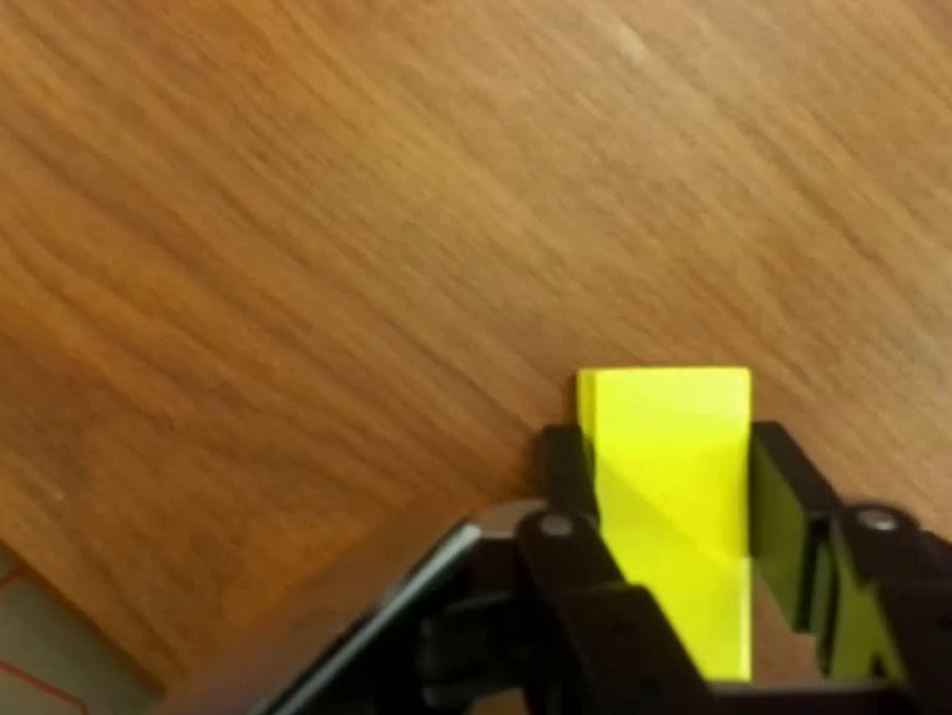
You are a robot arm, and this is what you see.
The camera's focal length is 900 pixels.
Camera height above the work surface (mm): 176
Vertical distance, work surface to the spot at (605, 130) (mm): 0
